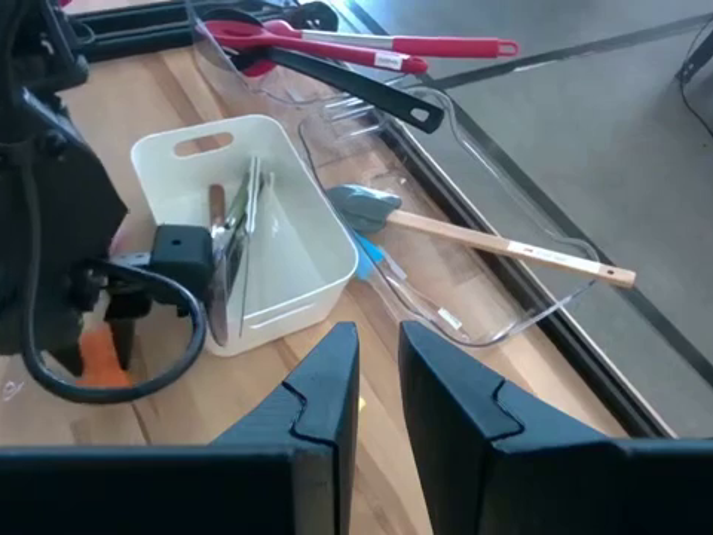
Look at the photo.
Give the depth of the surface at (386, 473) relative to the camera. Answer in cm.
roughly 37.8 cm
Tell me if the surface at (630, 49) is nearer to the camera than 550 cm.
yes
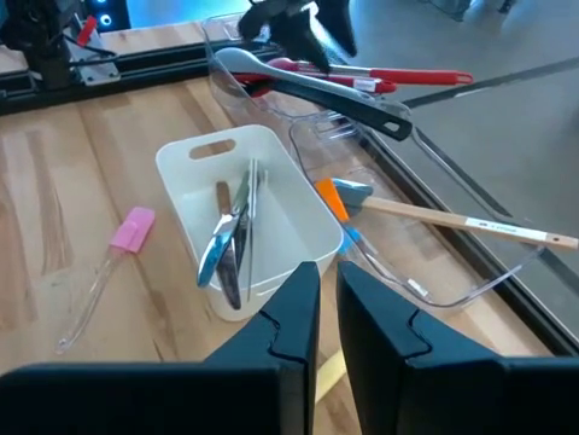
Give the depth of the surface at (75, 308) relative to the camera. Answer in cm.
roughly 38.7 cm
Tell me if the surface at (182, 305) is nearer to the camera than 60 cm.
yes
